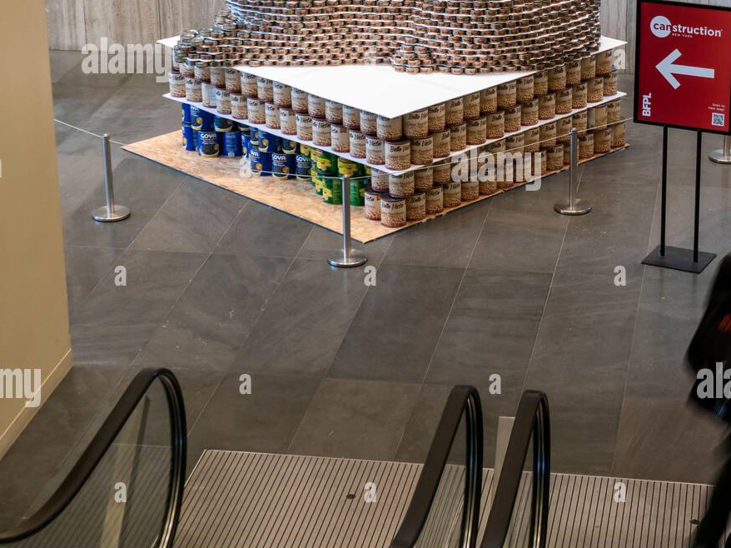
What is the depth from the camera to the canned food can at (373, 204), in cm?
1010.2
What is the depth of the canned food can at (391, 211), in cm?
991.4
